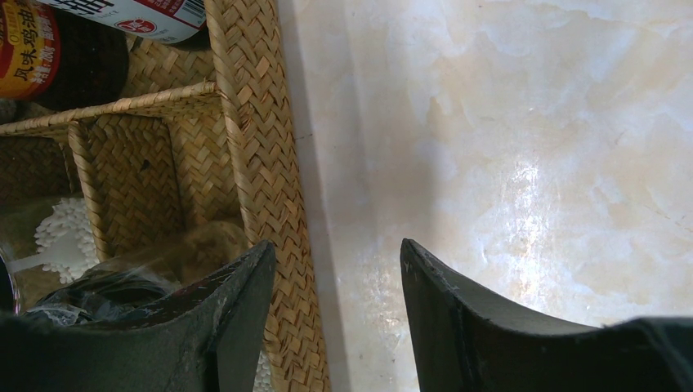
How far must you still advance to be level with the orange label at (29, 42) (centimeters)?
About 7.8 centimeters.
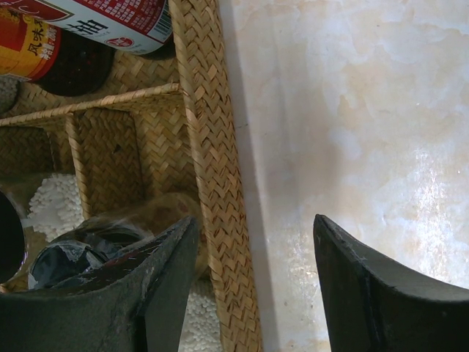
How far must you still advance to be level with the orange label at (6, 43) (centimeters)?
About 8.3 centimeters.
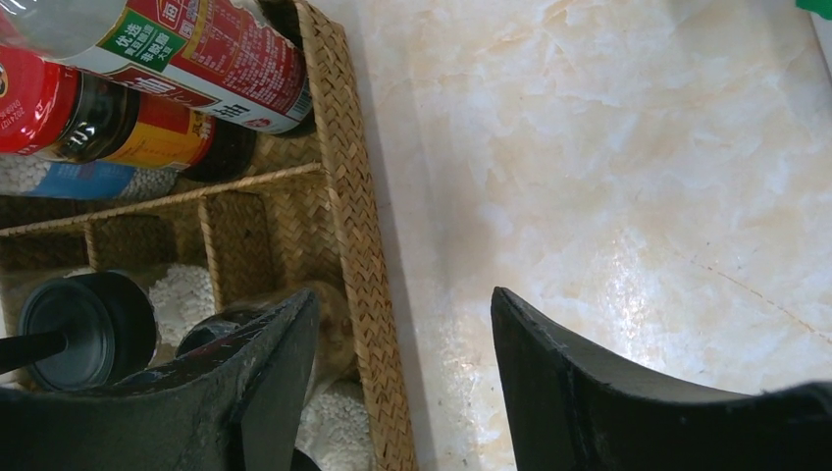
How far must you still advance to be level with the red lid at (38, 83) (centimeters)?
About 7.7 centimeters.
